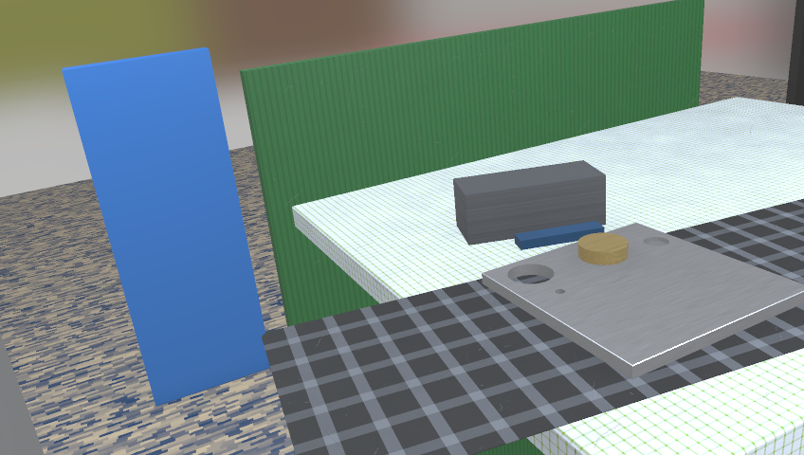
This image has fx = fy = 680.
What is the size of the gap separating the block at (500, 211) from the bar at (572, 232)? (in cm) 0.9 cm
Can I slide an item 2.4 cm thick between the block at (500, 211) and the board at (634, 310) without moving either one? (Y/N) Y
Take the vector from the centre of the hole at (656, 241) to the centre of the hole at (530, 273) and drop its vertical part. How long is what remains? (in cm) 12.9 cm
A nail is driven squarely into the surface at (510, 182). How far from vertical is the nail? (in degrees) 0 degrees
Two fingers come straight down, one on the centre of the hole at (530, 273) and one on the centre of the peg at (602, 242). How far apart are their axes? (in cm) 7.2 cm
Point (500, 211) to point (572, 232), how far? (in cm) 7.3 cm
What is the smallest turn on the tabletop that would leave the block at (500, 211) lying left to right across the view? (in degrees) 8 degrees
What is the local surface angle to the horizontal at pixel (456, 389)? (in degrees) 0 degrees
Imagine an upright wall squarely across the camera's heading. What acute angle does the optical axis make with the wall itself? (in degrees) 69 degrees
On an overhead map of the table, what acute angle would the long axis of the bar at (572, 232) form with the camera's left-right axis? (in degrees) 9 degrees
